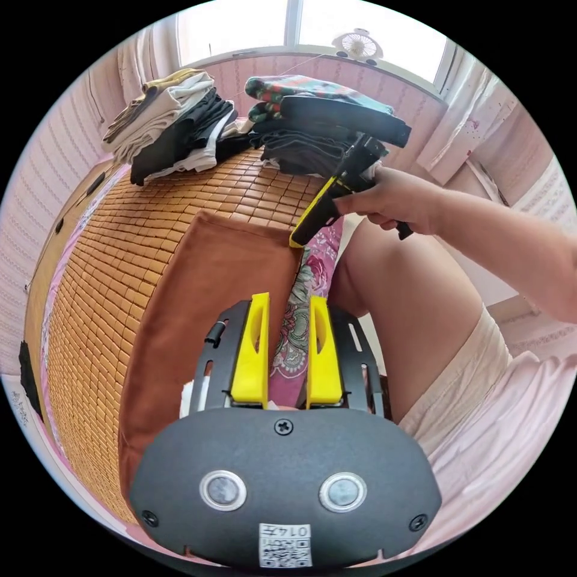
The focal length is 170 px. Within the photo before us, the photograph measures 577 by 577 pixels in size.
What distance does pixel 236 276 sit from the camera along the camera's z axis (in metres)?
0.31

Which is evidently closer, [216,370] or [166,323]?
[216,370]

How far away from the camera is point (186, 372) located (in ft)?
0.81

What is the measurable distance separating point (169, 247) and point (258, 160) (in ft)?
1.23

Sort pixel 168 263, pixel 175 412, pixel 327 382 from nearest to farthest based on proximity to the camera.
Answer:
pixel 327 382 < pixel 175 412 < pixel 168 263

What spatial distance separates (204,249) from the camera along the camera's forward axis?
31.7cm

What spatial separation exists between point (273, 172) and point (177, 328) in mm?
463

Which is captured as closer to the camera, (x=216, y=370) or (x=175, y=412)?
(x=216, y=370)

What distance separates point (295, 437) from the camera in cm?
4.2

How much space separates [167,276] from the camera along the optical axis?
11.30 inches

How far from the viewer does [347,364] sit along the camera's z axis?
0.07m

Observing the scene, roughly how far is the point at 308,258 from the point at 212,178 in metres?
0.38

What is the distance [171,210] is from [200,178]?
0.452ft

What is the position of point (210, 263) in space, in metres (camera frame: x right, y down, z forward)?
(-0.158, -0.061, 0.312)

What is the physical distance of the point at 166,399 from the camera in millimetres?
227

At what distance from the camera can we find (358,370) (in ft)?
0.23

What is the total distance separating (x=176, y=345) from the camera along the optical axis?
0.854 ft

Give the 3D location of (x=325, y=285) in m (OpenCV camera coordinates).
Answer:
(0.072, -0.017, 0.331)

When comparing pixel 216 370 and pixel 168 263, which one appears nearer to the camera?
pixel 216 370

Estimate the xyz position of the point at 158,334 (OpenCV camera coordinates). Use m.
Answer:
(-0.250, 0.077, 0.261)

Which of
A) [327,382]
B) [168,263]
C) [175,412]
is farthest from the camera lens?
[168,263]

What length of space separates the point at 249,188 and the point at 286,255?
0.23 meters

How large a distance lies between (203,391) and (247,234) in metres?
0.33
